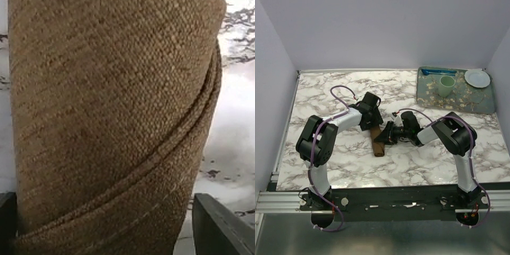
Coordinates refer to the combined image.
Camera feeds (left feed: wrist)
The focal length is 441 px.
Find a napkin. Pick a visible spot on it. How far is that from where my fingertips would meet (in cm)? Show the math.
Where the fingertips would meet: at (103, 206), depth ≈ 14.9 cm
Napkin: at (109, 90), depth ≈ 10.9 cm
Ahead = object depth − fingertip depth = 10.9 − 14.9 = -4.0 cm
Right of the fingertips ≈ 0.3 cm
Down from the fingertips ≈ -3.4 cm
Straight-line distance = √(ahead² + right² + down²) = √((-4.0)² + 0.3² + (-3.4)²) = 5.3 cm
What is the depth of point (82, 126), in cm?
11.3
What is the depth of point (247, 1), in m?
0.148
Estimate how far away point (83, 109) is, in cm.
11.1
